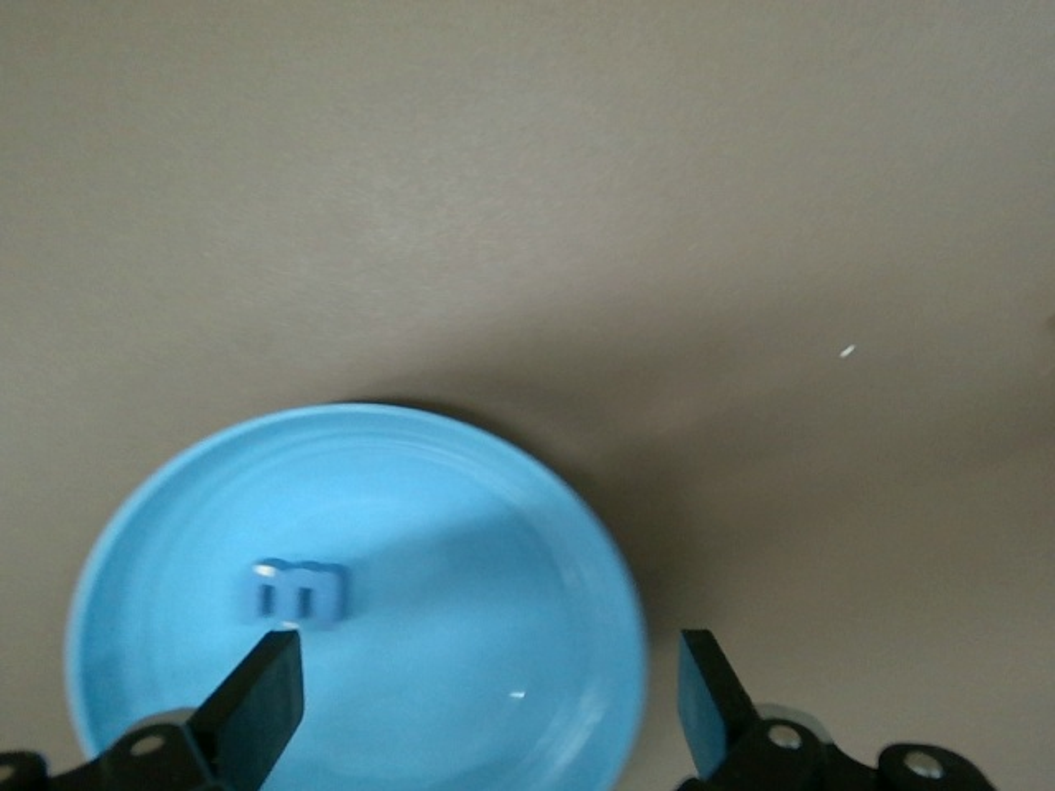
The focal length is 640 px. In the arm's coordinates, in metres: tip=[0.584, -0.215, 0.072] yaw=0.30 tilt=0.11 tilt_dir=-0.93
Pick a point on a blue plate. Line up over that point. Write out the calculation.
Blue plate: at (459, 600)
Going straight down, the gripper lands at: (496, 537)
Offset right in the image ≈ -0.015 m
Offset up in the image ≈ -0.025 m
Image right, in the arm's axes = (cos(yaw), sin(yaw)) = (cos(0.30), sin(0.30)) = (0.955, 0.296)
Image up, in the arm's axes = (-sin(yaw), cos(yaw)) = (-0.296, 0.955)
Move = offset right × image right + offset up × image up = -0.015 × (0.955, 0.296) + (-0.025) × (-0.296, 0.955) = (-0.007, -0.028) m
Target = tip + move = (0.584, -0.215) + (-0.007, -0.028) = (0.577, -0.243) m
Length of the move = √((-0.007)² + (-0.028)²) = 0.029 m
Lined up before the move (within 0.02 m)? 0.029 ≥ 0.02, so no
